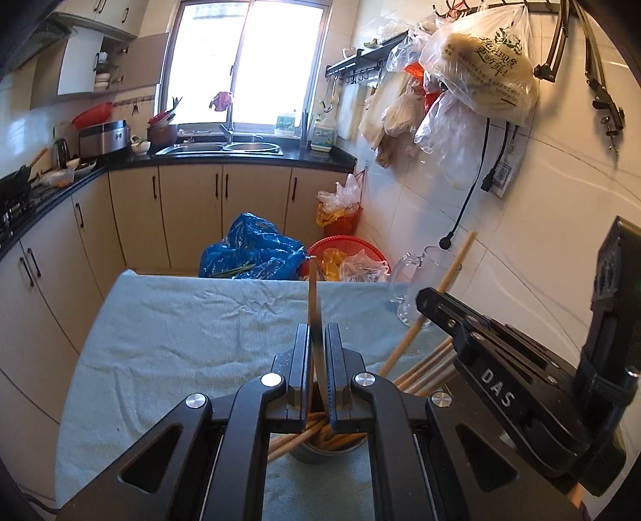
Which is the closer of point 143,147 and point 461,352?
point 461,352

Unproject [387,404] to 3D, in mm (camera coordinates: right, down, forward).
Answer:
(21, 43, 66)

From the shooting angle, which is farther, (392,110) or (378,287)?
(392,110)

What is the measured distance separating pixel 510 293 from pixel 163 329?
699 millimetres

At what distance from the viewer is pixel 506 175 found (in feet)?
1.37

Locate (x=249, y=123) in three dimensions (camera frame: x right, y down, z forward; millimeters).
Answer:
(-503, -1046, 1523)

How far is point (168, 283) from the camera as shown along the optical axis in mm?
425

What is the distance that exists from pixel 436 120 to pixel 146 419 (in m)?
0.80

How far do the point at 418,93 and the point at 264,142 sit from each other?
1.17 meters

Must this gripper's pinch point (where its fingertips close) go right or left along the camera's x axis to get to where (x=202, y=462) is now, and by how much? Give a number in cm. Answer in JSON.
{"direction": "left", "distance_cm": 3.3}

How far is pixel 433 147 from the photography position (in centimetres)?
51.4

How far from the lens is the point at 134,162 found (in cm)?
97.2

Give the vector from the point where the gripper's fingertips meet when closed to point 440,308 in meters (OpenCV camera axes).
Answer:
(0.077, -0.009, 0.010)

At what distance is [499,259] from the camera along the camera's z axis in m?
0.47

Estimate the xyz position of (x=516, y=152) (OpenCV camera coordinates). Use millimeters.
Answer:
(452, -263, 380)

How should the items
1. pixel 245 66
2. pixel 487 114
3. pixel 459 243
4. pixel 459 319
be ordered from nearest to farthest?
1. pixel 459 319
2. pixel 487 114
3. pixel 459 243
4. pixel 245 66

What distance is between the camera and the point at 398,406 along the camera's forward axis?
0.07m

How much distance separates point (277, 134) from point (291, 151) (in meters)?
0.34

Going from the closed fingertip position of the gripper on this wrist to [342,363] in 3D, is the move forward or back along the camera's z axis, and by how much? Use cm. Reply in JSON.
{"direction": "back", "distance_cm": 4.0}

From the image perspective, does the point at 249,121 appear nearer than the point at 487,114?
No

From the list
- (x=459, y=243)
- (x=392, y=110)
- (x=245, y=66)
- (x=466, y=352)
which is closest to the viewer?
(x=466, y=352)

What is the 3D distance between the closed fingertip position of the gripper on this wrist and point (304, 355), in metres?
0.03

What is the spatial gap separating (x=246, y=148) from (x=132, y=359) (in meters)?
1.31

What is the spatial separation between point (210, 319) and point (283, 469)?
0.27 metres

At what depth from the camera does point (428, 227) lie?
727 mm

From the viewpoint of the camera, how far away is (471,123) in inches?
17.95

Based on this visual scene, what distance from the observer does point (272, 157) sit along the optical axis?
1.18 metres
